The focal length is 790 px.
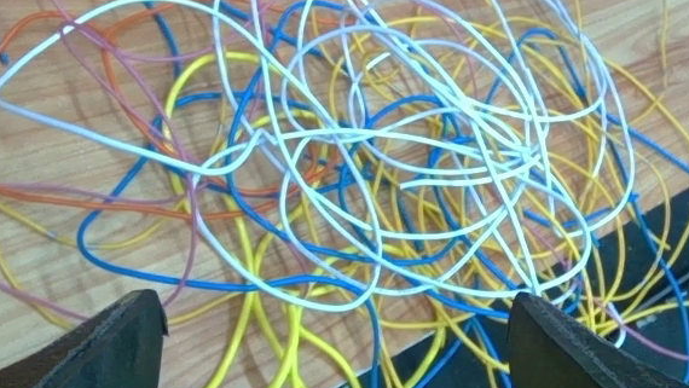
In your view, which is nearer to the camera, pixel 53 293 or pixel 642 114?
pixel 53 293

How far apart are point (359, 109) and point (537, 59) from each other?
109 millimetres

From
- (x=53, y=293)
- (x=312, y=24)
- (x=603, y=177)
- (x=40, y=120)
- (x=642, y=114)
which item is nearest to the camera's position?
(x=40, y=120)

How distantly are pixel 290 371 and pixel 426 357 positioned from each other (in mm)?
65

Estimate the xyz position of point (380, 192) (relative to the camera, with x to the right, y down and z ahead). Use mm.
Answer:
(14, 0, 304)

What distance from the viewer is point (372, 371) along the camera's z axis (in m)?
0.266

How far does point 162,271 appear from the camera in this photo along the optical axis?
25.4cm

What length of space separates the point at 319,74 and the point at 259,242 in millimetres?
79

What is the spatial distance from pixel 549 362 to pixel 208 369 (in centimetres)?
15.2

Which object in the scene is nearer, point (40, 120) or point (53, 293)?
point (40, 120)

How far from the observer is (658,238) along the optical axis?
368 millimetres

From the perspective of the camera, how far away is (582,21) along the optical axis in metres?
0.403

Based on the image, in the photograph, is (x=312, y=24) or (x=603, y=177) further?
(x=603, y=177)

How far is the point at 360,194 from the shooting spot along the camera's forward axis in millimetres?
295

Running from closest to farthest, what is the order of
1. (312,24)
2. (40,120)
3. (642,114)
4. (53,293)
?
(40,120)
(53,293)
(312,24)
(642,114)

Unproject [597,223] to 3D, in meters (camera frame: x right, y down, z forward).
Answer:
(0.105, 0.012, 0.326)

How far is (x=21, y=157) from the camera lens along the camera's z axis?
9.72 inches

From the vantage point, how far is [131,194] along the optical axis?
0.259 meters

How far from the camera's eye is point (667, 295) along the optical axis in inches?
14.06

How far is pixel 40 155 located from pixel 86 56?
0.041 meters

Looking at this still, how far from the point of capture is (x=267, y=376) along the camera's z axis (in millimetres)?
257

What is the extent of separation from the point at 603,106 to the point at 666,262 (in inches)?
3.11

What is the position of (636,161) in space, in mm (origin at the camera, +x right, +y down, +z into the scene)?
(142, -16, 382)
